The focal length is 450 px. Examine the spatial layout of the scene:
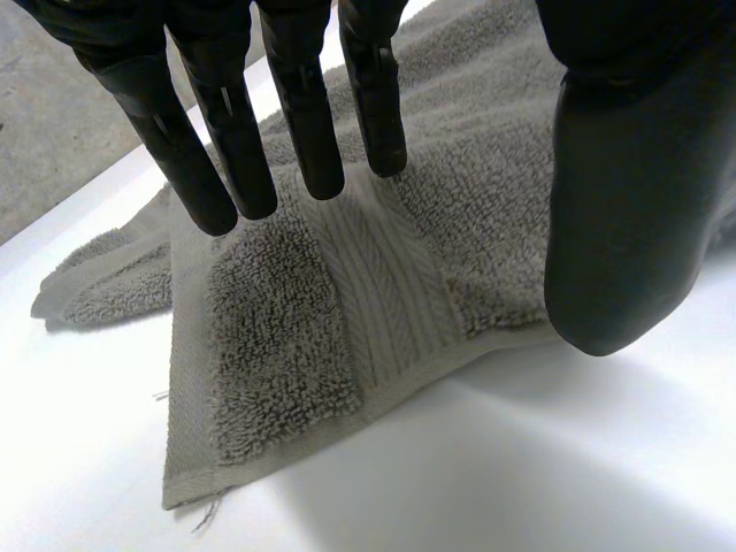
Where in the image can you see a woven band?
[380, 299]

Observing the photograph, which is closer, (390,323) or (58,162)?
(390,323)

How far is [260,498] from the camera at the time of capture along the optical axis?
0.136m

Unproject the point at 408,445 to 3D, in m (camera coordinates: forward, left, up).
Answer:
(0.129, -0.011, -0.047)

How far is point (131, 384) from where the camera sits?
20.3 centimetres

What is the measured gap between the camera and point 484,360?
0.445 ft

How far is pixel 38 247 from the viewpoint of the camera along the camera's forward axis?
0.457 metres

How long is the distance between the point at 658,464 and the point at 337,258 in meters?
0.117

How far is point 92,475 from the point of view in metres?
0.176

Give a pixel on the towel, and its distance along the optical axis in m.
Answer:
(288, 344), 0.160 m

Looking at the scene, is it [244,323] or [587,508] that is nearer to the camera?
[587,508]

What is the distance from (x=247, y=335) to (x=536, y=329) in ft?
0.330

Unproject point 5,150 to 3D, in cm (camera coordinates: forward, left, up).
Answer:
(52.5, 42.7, 15.2)

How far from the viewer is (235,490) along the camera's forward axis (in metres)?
0.141

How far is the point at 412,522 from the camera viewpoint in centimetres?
11.6

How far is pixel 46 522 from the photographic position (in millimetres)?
168

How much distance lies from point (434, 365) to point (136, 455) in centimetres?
12.3

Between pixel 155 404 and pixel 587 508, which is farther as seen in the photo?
pixel 155 404

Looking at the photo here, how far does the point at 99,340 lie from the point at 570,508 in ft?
0.769
